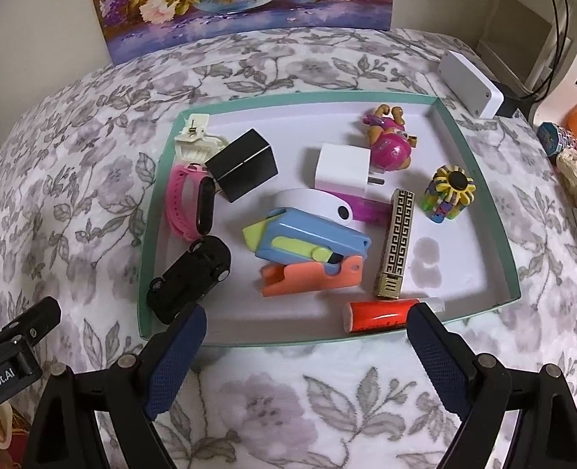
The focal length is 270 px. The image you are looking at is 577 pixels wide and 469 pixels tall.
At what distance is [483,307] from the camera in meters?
0.174

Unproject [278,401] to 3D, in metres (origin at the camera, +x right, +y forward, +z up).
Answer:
(-0.009, 0.164, -0.119)

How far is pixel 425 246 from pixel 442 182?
5.5cm

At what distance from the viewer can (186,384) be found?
172 mm

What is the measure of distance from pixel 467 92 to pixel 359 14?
0.834 ft

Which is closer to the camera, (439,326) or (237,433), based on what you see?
(439,326)

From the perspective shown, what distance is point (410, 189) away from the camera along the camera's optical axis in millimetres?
224

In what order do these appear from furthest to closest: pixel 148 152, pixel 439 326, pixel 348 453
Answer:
1. pixel 148 152
2. pixel 348 453
3. pixel 439 326

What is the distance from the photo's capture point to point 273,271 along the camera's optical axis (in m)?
0.192

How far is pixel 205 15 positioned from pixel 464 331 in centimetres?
60.4

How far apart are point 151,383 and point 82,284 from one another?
0.755ft

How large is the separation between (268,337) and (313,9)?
0.507 m

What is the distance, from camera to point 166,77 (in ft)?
1.063

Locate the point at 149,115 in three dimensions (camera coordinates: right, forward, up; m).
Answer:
(-0.192, 0.305, 0.161)

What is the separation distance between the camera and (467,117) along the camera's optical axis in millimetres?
266

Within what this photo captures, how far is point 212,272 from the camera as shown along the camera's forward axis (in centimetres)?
18.3

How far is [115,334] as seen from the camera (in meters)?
0.192

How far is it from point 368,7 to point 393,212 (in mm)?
425

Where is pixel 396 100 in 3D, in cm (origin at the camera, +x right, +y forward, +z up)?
(11.8, 25.1, 14.8)

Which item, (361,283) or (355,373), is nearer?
(355,373)

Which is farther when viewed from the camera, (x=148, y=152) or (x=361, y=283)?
(x=148, y=152)

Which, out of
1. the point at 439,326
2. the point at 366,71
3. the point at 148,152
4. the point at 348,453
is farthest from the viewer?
the point at 366,71

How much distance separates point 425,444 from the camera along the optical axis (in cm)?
13.5
